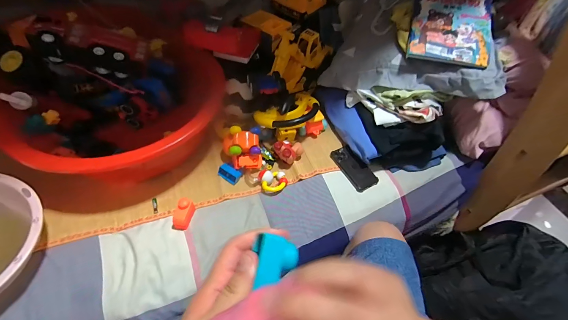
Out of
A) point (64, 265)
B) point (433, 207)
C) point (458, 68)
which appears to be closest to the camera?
point (64, 265)

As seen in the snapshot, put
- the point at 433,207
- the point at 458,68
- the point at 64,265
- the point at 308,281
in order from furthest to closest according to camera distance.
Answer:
the point at 433,207 → the point at 458,68 → the point at 64,265 → the point at 308,281

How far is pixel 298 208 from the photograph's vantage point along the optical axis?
2.298 ft

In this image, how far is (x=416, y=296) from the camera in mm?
561

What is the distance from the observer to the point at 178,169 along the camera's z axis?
2.472 ft

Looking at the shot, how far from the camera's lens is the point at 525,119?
75.0cm

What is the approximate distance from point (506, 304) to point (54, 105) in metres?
1.426

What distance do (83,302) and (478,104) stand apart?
1090mm

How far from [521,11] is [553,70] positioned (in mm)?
389

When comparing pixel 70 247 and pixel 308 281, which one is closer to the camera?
pixel 308 281

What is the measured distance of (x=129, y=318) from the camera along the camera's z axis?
542mm

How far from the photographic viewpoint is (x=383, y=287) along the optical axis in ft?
0.554

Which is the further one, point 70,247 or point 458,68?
point 458,68

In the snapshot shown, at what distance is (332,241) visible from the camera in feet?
2.245

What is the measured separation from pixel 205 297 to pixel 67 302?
0.549 metres

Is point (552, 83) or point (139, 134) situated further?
point (139, 134)

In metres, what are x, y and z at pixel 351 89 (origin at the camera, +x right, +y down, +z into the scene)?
(0.206, -0.216, 0.806)

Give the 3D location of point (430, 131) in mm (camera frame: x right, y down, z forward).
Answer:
(400, -77, 718)

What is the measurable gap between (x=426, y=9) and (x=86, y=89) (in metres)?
0.995

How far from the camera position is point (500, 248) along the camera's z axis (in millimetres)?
849

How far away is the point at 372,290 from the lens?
0.534 ft

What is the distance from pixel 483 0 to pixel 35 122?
4.080ft

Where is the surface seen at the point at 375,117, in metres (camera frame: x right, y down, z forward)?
(0.258, -0.122, 0.745)
